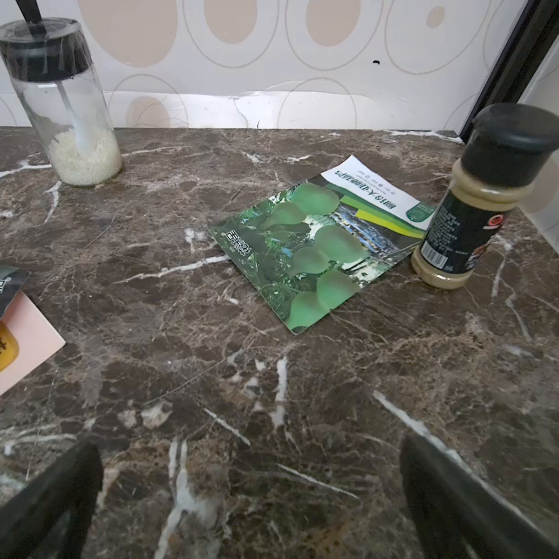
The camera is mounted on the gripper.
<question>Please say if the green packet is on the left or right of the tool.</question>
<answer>Right.</answer>
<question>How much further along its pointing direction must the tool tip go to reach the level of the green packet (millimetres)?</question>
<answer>173 millimeters.</answer>
